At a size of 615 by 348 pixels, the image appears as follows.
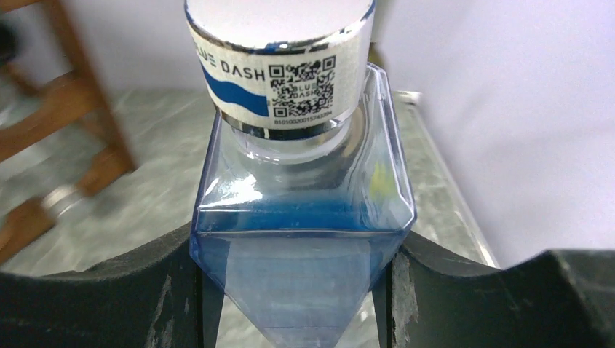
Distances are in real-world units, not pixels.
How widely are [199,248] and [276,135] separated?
0.036m

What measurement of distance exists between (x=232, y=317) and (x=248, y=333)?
0.024 m

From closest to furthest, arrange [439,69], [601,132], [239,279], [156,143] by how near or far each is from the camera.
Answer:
[239,279]
[601,132]
[156,143]
[439,69]

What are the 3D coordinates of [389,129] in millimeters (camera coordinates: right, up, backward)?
(22, 12, -87)

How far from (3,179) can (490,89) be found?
0.618 meters

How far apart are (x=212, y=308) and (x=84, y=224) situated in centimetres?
33.8

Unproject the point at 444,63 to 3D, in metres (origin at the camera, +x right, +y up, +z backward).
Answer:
(0.250, 0.202, -0.569)

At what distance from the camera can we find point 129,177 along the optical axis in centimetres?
41.2

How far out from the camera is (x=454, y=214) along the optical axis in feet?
1.564

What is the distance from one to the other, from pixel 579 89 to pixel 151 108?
0.569 m

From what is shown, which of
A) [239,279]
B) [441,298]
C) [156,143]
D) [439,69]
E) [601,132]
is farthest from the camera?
[439,69]

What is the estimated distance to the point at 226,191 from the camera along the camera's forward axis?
76 mm

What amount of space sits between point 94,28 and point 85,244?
0.941 ft

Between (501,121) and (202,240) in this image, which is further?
(501,121)

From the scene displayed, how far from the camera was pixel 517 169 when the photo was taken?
1.437ft

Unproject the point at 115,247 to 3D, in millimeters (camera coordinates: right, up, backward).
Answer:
(-218, -83, -360)

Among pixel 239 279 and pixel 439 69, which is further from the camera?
pixel 439 69

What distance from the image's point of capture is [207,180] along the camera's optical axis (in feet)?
0.256

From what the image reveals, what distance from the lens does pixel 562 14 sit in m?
0.367

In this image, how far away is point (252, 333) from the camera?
33.4 centimetres

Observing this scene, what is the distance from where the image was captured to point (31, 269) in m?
0.332

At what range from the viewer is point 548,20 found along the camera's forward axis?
38.3 centimetres
